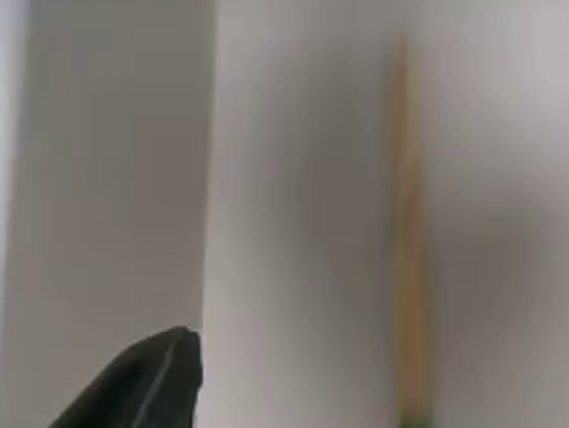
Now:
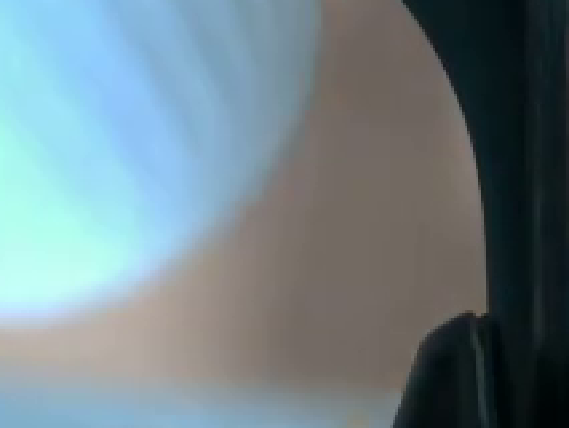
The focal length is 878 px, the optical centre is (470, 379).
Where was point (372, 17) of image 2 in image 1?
out of view
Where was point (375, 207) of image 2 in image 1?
out of view
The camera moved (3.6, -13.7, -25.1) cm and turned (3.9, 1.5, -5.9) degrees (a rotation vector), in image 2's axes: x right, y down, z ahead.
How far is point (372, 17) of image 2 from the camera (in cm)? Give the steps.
Same point in image 1: out of view, so can't triangulate
Depth ≈ 27.4 cm
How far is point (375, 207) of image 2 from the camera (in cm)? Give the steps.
Same point in image 1: out of view, so can't triangulate
Depth ≈ 25.5 cm
